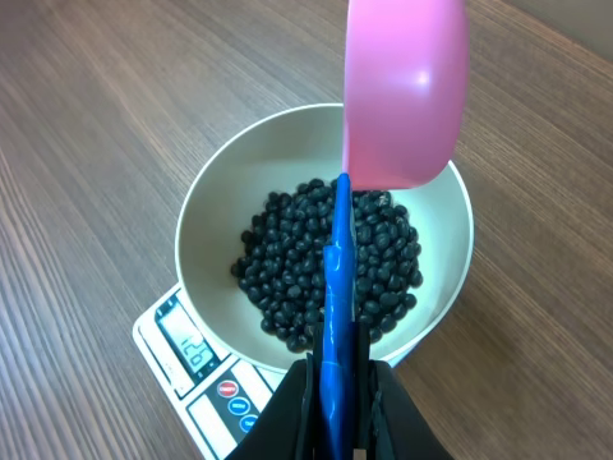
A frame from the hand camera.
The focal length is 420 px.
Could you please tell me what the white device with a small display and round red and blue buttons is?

It appears to be a digital kitchen scale.

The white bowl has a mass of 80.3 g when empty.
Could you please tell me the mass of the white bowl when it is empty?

80.3 g

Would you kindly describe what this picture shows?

A gripper holds a pink object with a blue handle over a white bowl of small dark beans, which sits on a digital scale on a brown wood-grain surface.

What is the distance between the camera and point <415, 308> (millimeters)? Roughly is fine. Answer in JSON.

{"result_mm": 256}

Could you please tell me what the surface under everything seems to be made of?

Wood, or a wood-look material

Report the depth value at the beans at <273, 274>. Report lengths in millimeters. Roughly is fine. Answer in JSON.

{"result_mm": 278}

